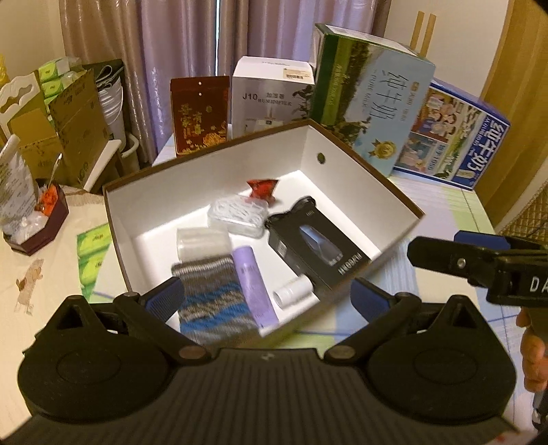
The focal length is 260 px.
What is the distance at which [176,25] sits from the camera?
3.213 feet

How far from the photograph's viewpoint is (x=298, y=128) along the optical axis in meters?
0.405

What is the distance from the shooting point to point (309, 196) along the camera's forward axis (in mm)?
419

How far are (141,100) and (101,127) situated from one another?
1.095 feet

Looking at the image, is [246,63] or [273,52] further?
[273,52]

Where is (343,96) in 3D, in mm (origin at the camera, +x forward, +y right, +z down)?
(376, 125, -201)

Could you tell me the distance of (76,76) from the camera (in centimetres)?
74.1

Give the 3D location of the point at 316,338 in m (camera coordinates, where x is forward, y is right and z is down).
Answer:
(0.300, 0.063, 0.155)

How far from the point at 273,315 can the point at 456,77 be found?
2.606 feet

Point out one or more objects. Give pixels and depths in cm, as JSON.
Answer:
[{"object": "brown open box", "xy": [346, 164], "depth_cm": 38.3}, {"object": "striped knit sock", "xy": [212, 291], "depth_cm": 30.1}, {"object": "lavender tube", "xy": [255, 284], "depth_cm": 31.8}, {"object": "small white cylinder", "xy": [294, 292], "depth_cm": 31.0}]

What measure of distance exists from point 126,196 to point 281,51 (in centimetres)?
116.5

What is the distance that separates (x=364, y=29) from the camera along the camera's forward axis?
959mm

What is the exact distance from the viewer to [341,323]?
31.3 cm

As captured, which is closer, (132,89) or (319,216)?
(319,216)

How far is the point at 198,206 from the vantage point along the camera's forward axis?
40.3cm

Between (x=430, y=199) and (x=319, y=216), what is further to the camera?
(x=430, y=199)

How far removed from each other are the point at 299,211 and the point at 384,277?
17.0 cm

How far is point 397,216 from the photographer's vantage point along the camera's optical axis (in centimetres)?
33.1
